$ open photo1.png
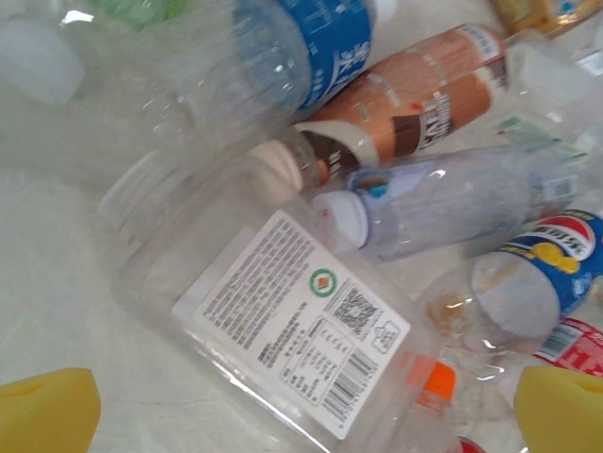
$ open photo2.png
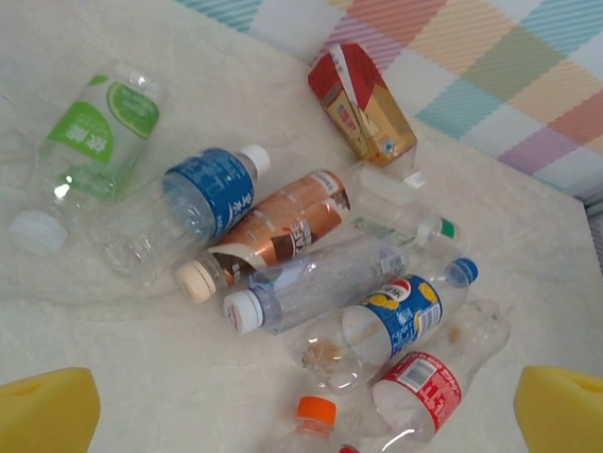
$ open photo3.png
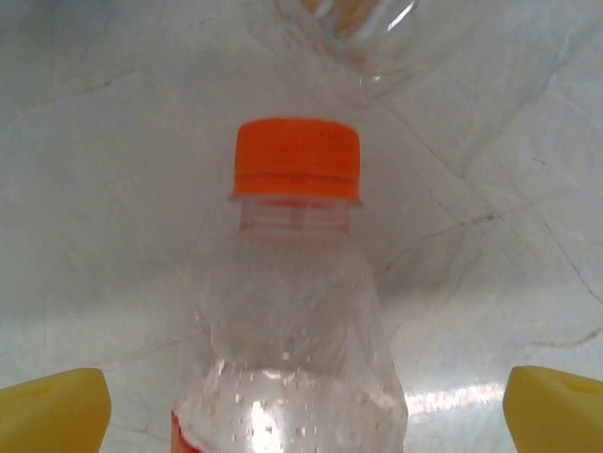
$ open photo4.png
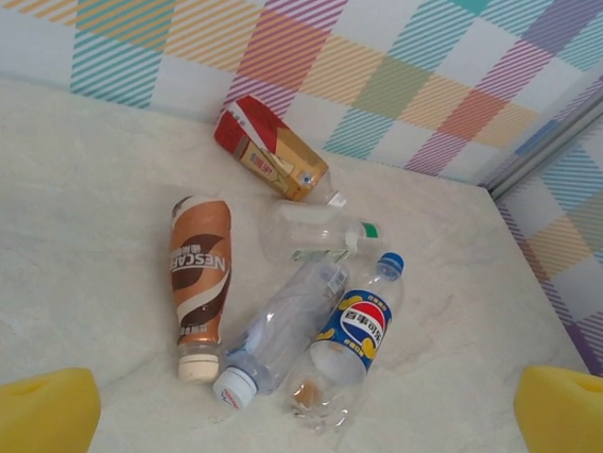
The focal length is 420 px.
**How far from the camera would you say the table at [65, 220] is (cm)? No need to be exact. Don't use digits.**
Thirty-eight centimetres.

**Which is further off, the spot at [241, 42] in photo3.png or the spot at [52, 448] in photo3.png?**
The spot at [241, 42] in photo3.png.

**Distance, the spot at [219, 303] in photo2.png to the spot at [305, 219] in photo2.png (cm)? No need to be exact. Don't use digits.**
Ten centimetres.

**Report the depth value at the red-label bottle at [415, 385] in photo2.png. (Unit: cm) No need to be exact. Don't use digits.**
Thirty-four centimetres.

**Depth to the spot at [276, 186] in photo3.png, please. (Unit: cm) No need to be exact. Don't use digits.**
Nine centimetres.

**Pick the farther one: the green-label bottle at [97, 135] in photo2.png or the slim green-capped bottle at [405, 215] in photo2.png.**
The slim green-capped bottle.

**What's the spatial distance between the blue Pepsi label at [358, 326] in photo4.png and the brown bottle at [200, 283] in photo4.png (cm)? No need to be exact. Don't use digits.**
Fifteen centimetres.

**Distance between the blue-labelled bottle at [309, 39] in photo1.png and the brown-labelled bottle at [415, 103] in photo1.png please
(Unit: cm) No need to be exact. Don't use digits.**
Seven centimetres.

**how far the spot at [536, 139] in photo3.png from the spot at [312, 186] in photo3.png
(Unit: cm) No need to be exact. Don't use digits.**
Eight centimetres.

